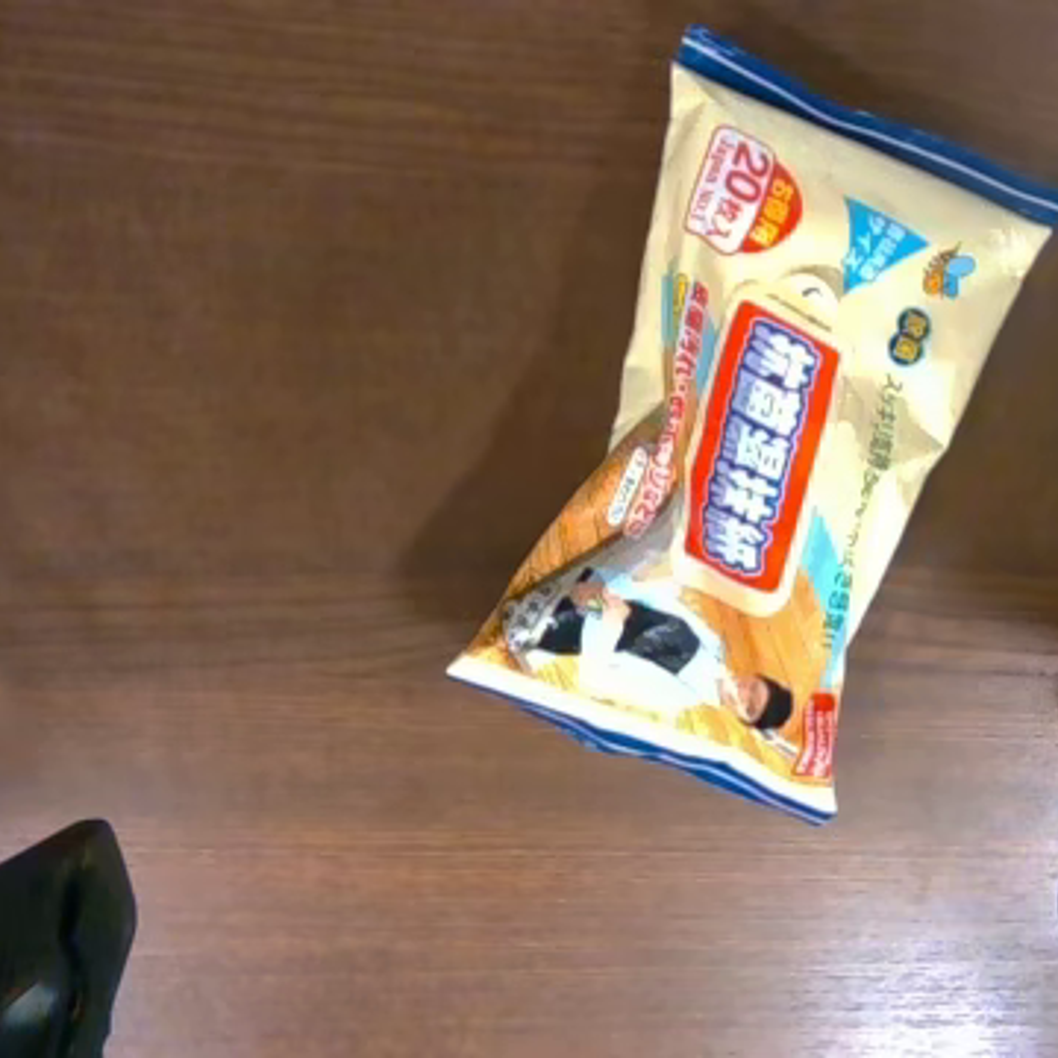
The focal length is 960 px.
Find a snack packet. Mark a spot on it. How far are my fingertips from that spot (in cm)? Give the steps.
Where the fingertips would meet: pixel (598, 868), depth ≈ 9.5 cm
Snack packet: pixel (847, 239), depth ≈ 30.4 cm
Ahead = object depth − fingertip depth = 30.4 − 9.5 = 20.9 cm
Right of the fingertips ≈ 7.7 cm
Down from the fingertips ≈ -12.7 cm
Total distance = √(ahead² + right² + down²) = √(20.9² + 7.7² + (-12.7)²) = 25.6 cm
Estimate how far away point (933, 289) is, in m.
0.316
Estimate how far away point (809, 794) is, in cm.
31.3
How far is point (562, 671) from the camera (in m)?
0.295
